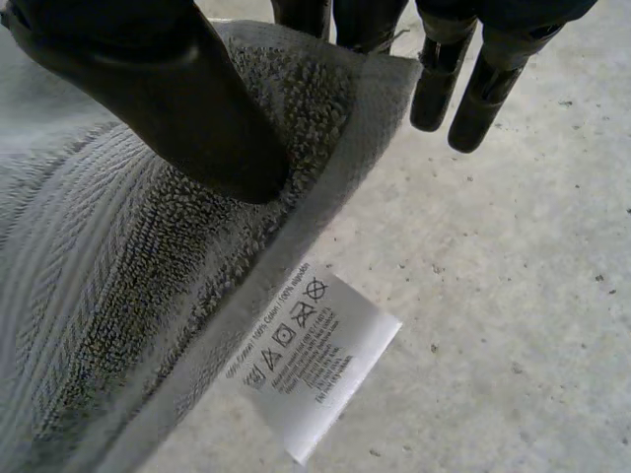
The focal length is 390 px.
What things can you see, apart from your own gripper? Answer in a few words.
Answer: A towel, its care label, a speckled surface
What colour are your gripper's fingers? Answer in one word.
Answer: Black
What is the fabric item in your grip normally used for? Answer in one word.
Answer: Drying
How far is the floor at (513, 297) from where the picture was taken? A rough figure will do.
Answer: 545 mm
How far back from the lens is the point at (455, 435)? A rough figure will do.
Answer: 482 mm
